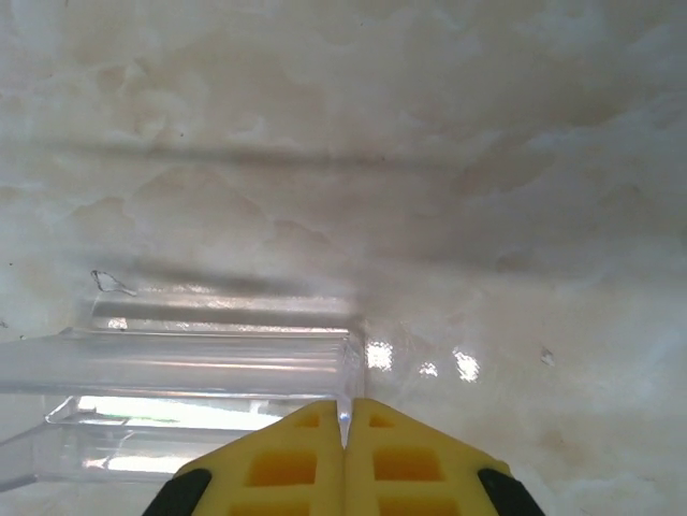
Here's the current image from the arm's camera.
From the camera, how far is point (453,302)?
13.8 centimetres

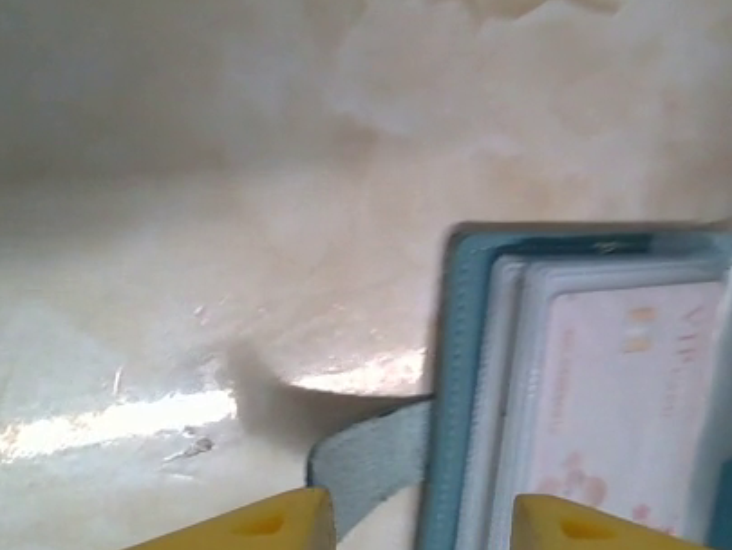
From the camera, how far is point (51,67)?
12.5 centimetres

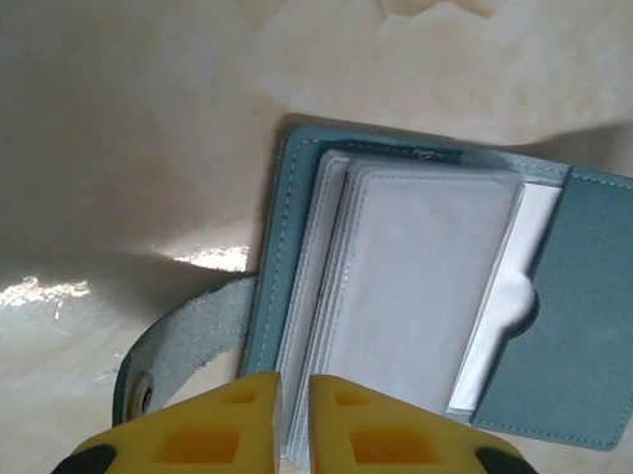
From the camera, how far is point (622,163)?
18.9 centimetres

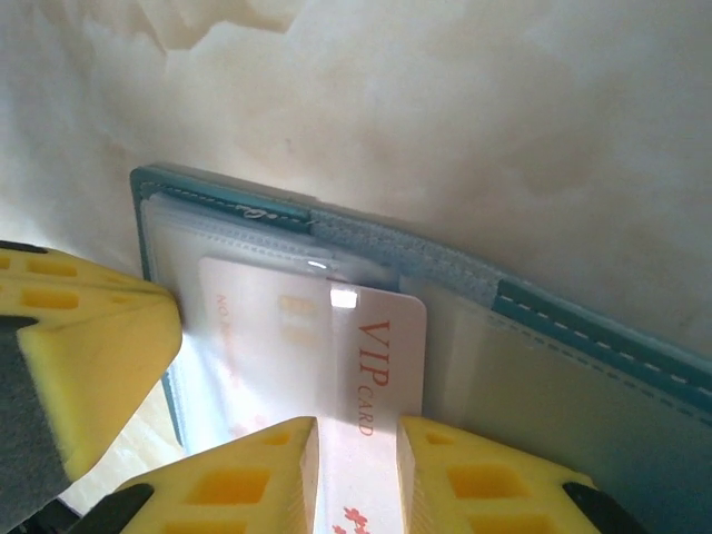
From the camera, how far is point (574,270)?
7.2 centimetres

